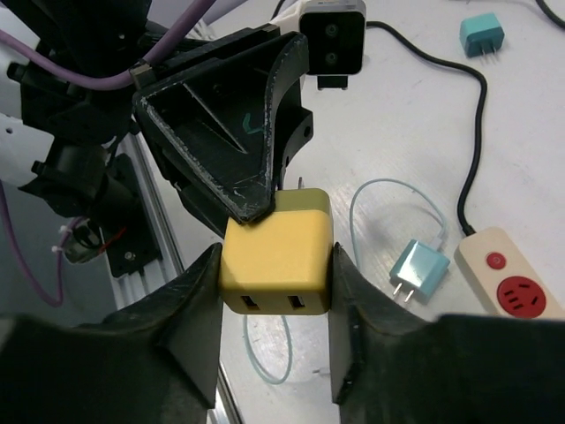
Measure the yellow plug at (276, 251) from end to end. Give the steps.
True size: about 4.7 cm
Opposite edges: (276, 193), (276, 314)
Apparent size = 314 - 193 = 121 px
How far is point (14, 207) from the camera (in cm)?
57.6
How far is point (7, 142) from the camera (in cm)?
33.0
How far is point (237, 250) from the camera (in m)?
0.127
